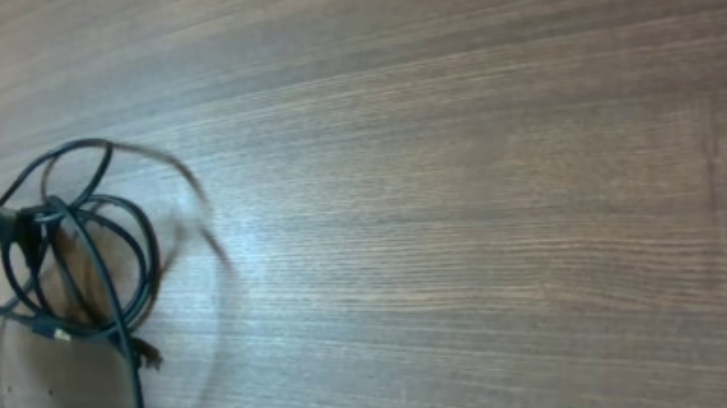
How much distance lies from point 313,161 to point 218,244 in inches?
3.53

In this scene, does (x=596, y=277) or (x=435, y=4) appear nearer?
(x=596, y=277)

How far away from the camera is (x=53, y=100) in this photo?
19.93 inches

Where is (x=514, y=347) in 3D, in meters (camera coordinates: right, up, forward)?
(0.078, -0.076, 0.332)

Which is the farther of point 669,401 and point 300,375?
point 300,375

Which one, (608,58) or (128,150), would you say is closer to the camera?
(608,58)

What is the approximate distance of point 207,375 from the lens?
400 millimetres

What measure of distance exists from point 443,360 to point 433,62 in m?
0.175

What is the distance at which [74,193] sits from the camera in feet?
1.565

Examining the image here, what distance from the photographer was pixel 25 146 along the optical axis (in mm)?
511

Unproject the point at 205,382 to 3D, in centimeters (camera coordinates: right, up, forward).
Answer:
(-10.8, -12.2, 39.9)

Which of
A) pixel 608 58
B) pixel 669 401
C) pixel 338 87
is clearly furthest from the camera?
pixel 338 87

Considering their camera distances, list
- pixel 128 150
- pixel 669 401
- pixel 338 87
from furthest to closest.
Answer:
pixel 128 150 > pixel 338 87 > pixel 669 401

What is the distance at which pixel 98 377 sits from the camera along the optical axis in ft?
1.428

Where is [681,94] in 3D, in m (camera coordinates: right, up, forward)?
(0.154, 0.054, 0.322)

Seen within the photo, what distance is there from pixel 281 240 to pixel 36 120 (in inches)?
11.15

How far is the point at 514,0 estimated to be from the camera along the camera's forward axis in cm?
36.3

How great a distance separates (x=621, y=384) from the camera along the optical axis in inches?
12.23

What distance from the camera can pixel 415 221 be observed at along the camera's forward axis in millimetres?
364

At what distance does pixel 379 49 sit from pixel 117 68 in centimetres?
23.2

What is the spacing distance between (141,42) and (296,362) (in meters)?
0.286

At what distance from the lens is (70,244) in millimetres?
468
